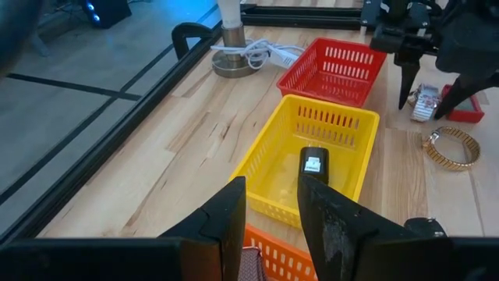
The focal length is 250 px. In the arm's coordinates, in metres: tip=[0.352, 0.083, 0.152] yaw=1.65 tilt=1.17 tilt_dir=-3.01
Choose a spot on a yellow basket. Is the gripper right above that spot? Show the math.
Yellow basket: at (290, 192)
Going straight down, the gripper lands: below the picture
Gap right in the picture ≈ 0.015 m
Gap up in the picture ≈ 0.104 m
Picture right, in the arm's axes = (cos(yaw), sin(yaw)) = (cos(1.65), sin(1.65)) = (-0.079, 0.997)
Picture up, in the arm's axes = (-sin(yaw), cos(yaw)) = (-0.997, -0.079)
Move = gap right × picture right + gap up × picture up = 0.015 × (-0.079, 0.997) + 0.104 × (-0.997, -0.079) = (-0.105, 0.007) m
Target = tip + move = (0.352, 0.083) + (-0.105, 0.007) = (0.247, 0.090) m
Distance to move = √((-0.105)² + 0.007²) = 0.105 m
Lined up (within 0.02 m)? 0.105 ≥ 0.02, so no
